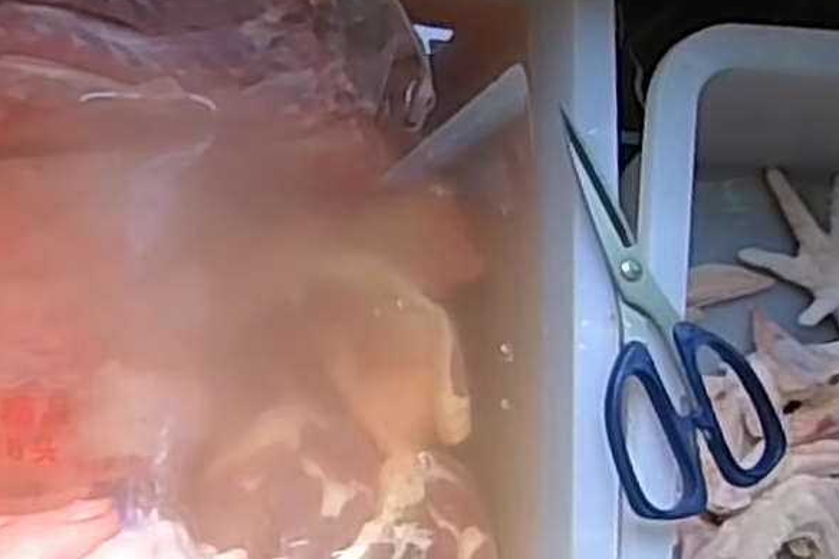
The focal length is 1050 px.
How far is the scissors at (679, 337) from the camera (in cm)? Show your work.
Opposite edges: (567, 112), (682, 520)
Physical size parallel to the image plane ≈ 18.9 cm
Size in the image = √((682 − 567)² + (520 − 112)²) = 424 px
Distance = focal length × physical size ÷ size in the image = 1050 × 18.9 ÷ 424 = 46.8 cm
